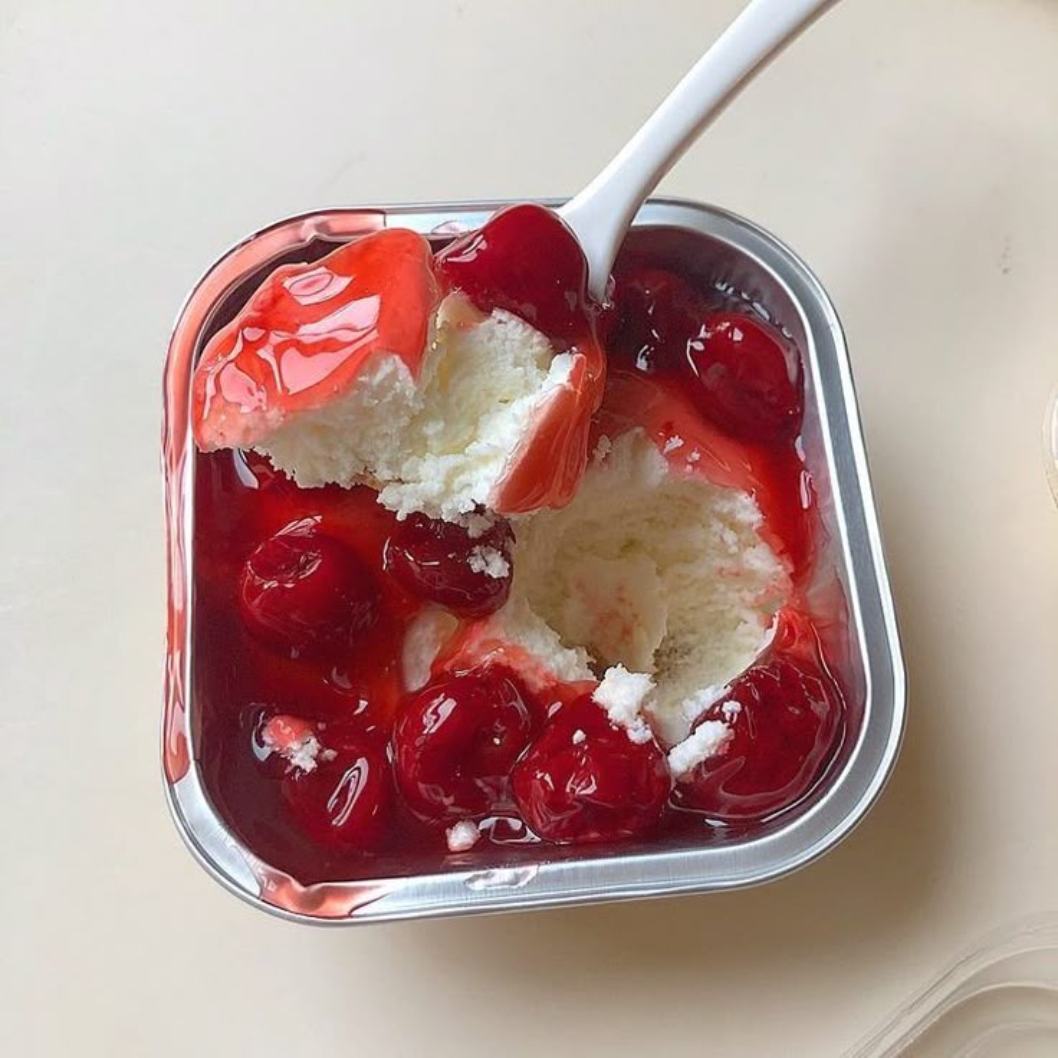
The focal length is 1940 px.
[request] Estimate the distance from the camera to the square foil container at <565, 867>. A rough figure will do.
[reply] 26cm
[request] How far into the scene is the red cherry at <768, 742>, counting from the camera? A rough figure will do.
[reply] 27cm
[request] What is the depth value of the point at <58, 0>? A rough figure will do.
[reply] 32cm
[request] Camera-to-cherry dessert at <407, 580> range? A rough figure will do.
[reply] 27cm
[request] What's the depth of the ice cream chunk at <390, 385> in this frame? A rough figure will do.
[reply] 26cm
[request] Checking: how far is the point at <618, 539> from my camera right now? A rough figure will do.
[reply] 29cm
